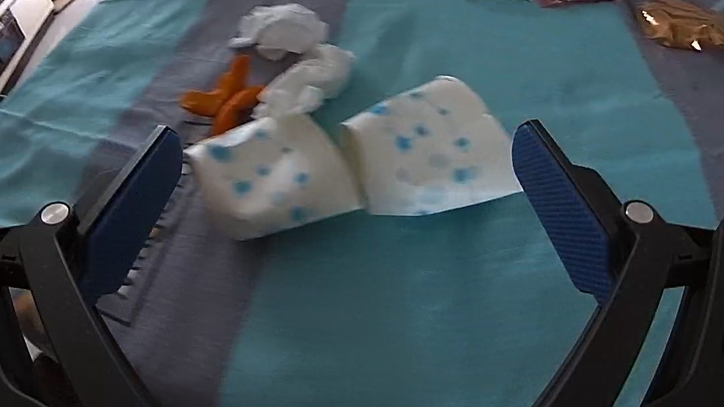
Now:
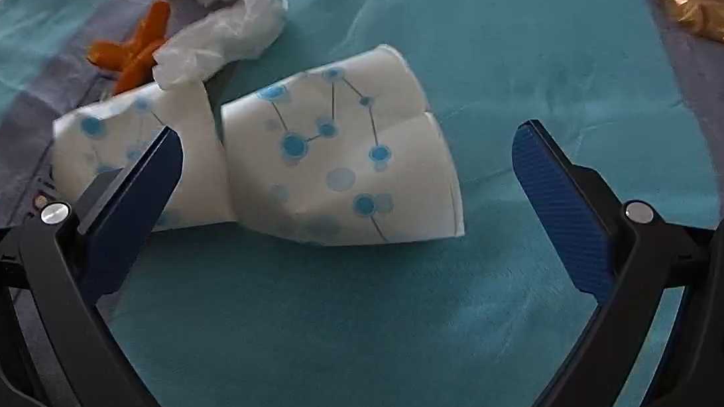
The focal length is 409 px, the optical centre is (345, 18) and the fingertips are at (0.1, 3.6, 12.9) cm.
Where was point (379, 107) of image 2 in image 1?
[454, 114]
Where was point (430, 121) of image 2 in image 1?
[490, 119]
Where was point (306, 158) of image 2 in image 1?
[414, 151]
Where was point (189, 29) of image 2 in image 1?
[286, 75]
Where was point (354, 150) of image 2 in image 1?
[445, 142]
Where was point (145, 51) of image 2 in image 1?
[236, 97]
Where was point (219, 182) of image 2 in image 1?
[346, 180]
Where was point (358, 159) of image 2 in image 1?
[449, 147]
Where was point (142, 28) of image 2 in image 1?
[226, 80]
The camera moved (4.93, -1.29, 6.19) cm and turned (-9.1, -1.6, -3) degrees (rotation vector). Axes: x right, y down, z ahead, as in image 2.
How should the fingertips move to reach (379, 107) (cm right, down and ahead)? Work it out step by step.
Same point in image 1: (454, 114)
Lens distortion: too large to triangulate
Estimated depth ≈ 14.9 cm
Right of the camera = (x - centre x) × depth / focal length = (379 - 345) × 14.9 / 409 = 1.2 cm
Down from the camera = (y - centre y) × depth / focal length = (107 - 18) × 14.9 / 409 = 3.2 cm
From the fingertips = (right, down, depth) - fingertips = (1.2, 3.2, 14.9) - (0.1, 3.6, 12.9) = (1.1, -0.4, 2.0) cm
Between the fingers? no
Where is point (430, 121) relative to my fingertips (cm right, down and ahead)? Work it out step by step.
Same point in image 1: (490, 119)
Lens distortion: too large to triangulate
Estimated depth ≈ 14.3 cm
Right of the camera ≈ 3.1 cm
Down from the camera ≈ 3.8 cm
From the fingertips = (right, down, depth) - fingertips = (3.1, 3.8, 14.3) - (0.1, 3.6, 12.9) = (3.0, 0.2, 1.4) cm
Between the fingers? maybe
